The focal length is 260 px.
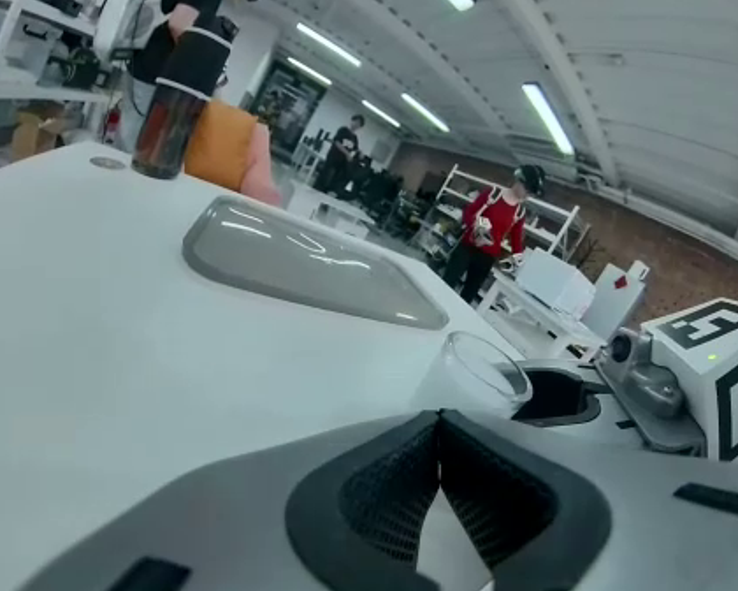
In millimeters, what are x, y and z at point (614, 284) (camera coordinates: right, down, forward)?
(2843, -90, 2290)

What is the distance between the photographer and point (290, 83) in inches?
189.97

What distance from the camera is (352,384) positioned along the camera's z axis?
0.724ft

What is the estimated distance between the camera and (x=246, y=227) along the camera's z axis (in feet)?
1.240

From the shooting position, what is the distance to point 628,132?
69.65 inches

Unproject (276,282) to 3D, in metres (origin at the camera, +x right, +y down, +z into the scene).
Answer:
(-0.101, -0.014, 0.297)

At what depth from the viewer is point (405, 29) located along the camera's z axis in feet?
8.412

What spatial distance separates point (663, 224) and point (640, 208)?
16.29 inches

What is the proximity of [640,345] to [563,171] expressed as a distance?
15.427 feet

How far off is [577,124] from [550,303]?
9.941 feet

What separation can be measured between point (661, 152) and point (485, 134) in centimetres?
323.4

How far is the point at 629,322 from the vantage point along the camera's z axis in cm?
242.2

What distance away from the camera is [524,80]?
2276 mm

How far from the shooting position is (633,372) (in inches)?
4.00

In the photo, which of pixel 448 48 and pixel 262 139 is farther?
pixel 448 48

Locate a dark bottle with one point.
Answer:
(166, 124)

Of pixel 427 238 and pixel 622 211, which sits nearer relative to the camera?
pixel 622 211

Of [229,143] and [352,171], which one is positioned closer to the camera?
[229,143]
